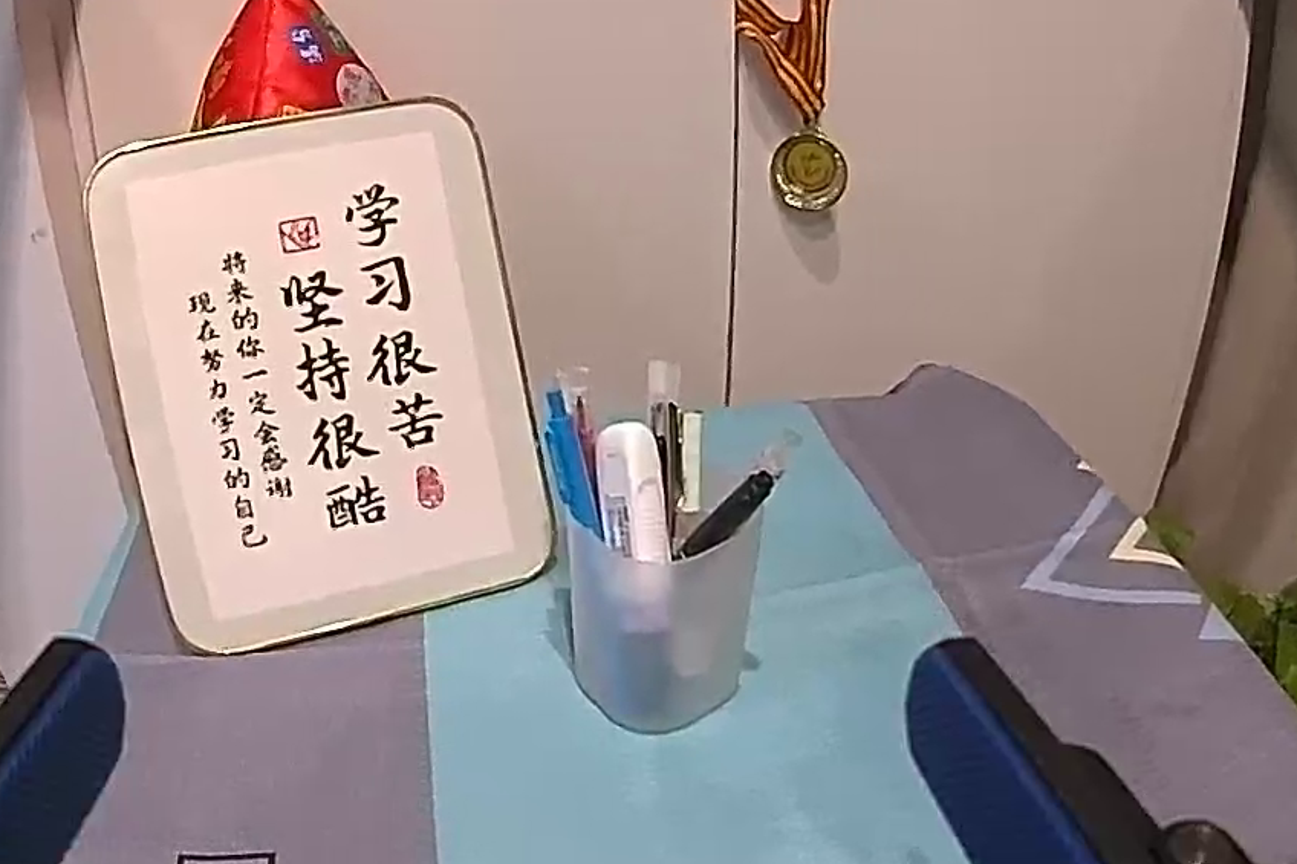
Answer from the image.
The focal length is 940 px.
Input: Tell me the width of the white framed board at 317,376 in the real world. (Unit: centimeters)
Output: 19.2 centimeters
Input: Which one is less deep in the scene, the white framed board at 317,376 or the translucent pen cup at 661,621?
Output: the translucent pen cup
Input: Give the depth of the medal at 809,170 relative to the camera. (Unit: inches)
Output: 28.2 inches
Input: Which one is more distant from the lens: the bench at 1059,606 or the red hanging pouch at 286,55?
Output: the red hanging pouch
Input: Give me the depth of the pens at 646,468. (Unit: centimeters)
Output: 35.1 centimeters
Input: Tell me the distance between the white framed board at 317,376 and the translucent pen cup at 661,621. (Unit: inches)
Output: 7.7 inches
